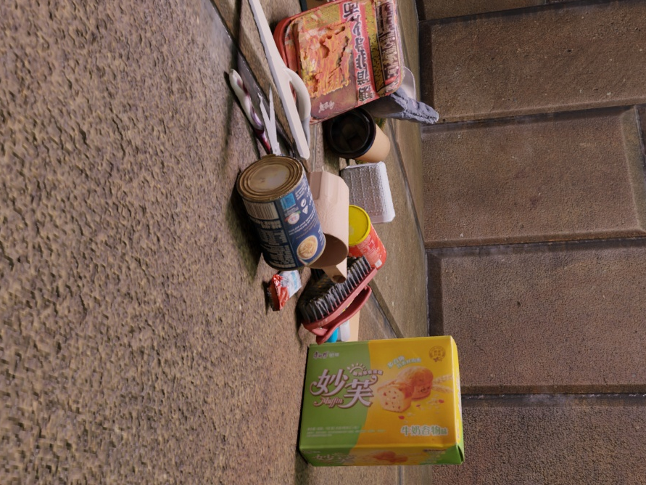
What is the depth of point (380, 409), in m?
0.868
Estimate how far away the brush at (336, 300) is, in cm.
94.6
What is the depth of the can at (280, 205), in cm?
73.4
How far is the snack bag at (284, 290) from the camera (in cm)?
81.8
